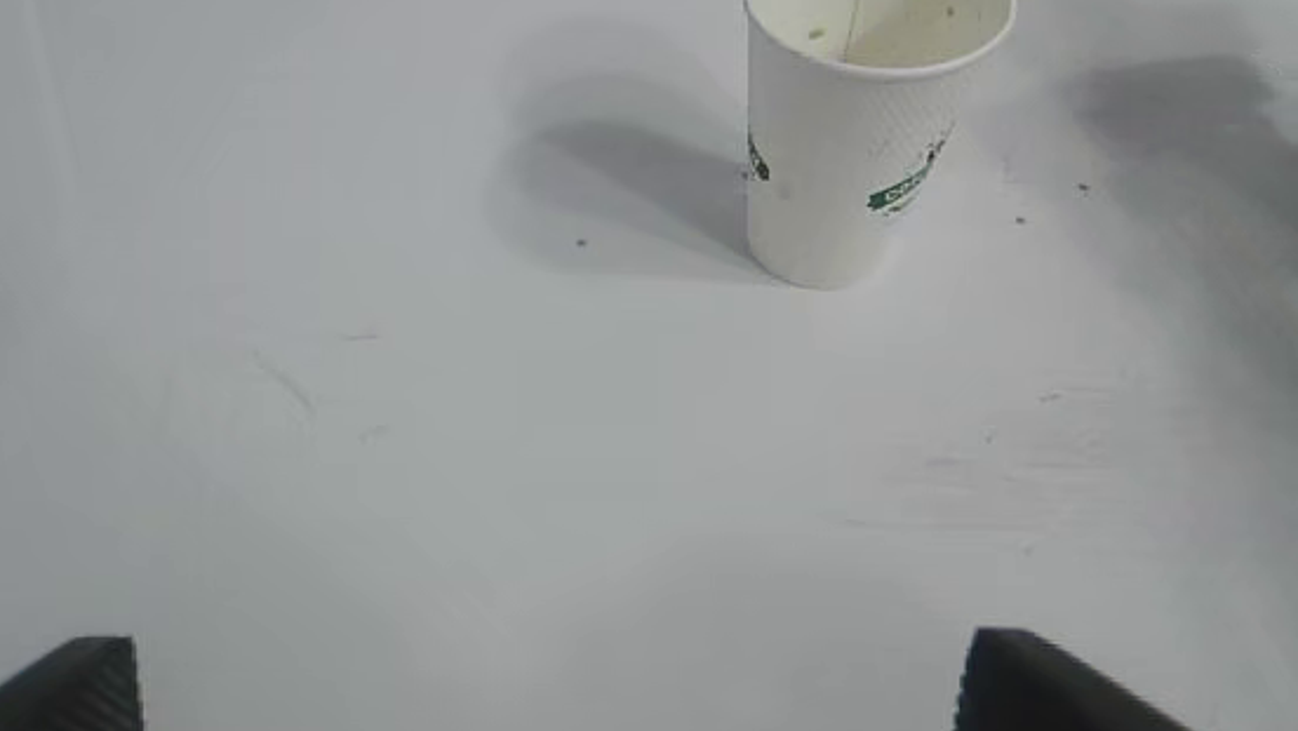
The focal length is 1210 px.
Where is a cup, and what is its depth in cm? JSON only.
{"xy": [878, 15], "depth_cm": 47.3}
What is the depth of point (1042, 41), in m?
0.585
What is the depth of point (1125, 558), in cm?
42.4
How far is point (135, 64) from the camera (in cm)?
57.4
